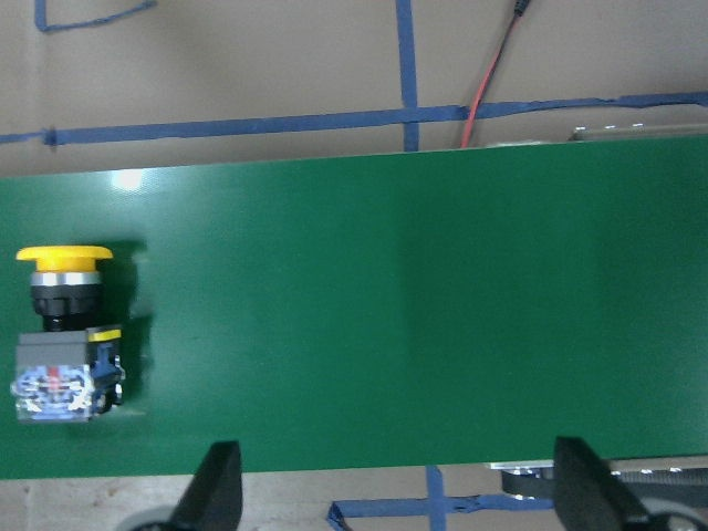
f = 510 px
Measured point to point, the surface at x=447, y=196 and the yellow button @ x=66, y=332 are 7 inches apart.
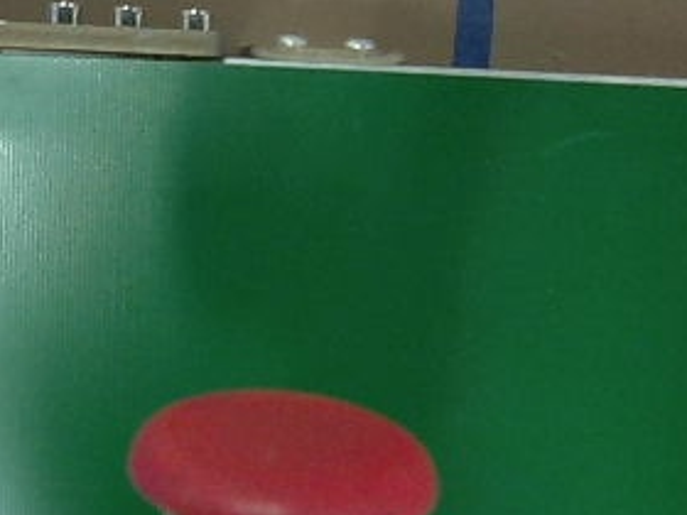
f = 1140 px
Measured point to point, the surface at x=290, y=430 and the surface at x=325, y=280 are 4 inches apart.
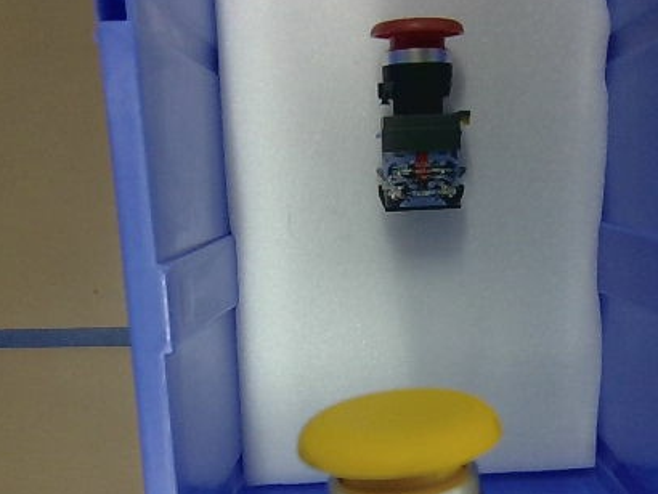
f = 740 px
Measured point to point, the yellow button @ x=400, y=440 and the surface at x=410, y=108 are 9 inches apart.
